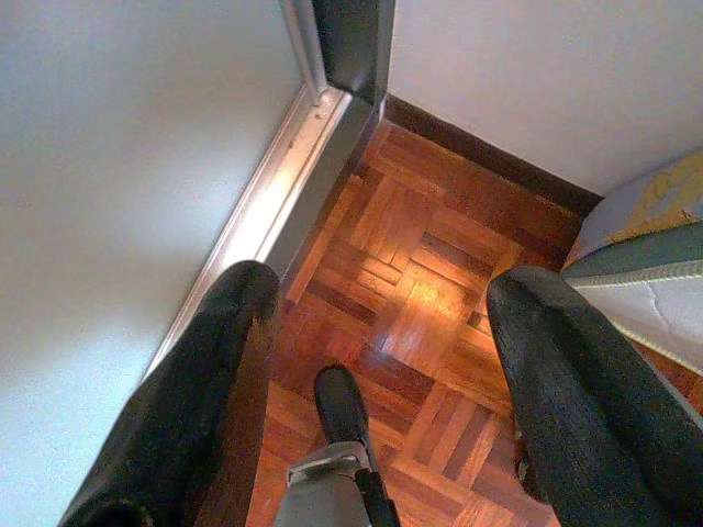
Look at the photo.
Pixel <565, 26> — depth? Report lengths in millimetres. Answer in JSON.

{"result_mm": 360}

Estimate depth: pixel <270, 161>. Report lengths in millimetres. Answer in JSON.

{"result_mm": 596}

What distance is pixel <593, 448> from the camera at? Report lengths in millimetres. Answer in JSON.

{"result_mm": 63}

Find the distance between pixel <350, 343> and the camera. Report lengths in millimetres. Answer in JSON.

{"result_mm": 690}

For pixel <312, 469> and pixel <218, 343>, whose distance to the camera is larger? Answer in JSON.

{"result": "pixel <312, 469>"}

